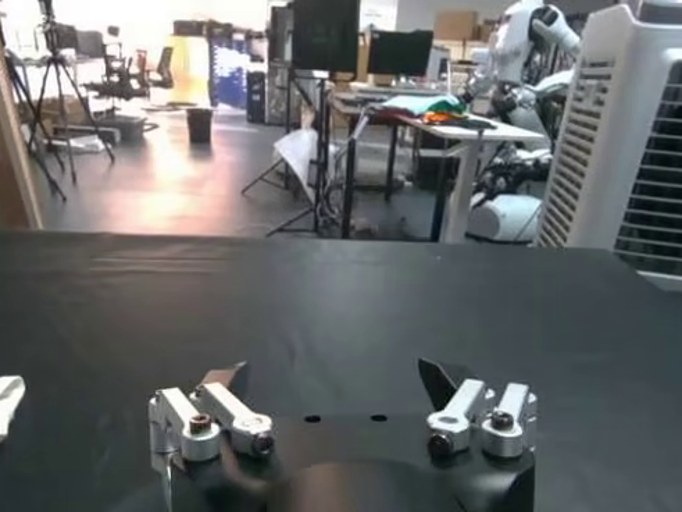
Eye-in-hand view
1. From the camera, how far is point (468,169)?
1622 mm
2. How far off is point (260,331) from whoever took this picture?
405 mm
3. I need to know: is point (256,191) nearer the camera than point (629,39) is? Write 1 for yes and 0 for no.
0
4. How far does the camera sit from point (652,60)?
951 mm
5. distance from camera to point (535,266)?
572 mm
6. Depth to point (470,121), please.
1598 mm
